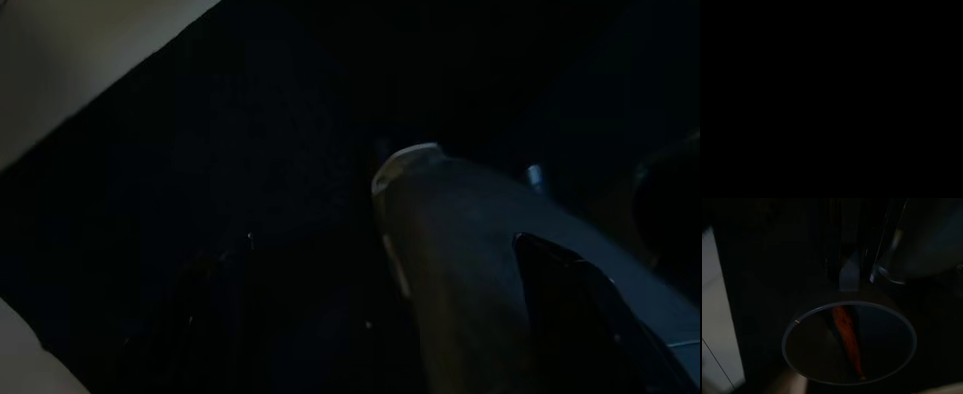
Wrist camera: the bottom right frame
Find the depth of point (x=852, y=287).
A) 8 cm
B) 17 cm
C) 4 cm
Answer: A
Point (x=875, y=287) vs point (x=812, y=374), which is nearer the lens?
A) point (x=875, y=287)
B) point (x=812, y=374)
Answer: A
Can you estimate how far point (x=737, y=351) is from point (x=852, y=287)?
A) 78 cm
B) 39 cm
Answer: A
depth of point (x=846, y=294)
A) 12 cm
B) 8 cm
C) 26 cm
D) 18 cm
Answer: B
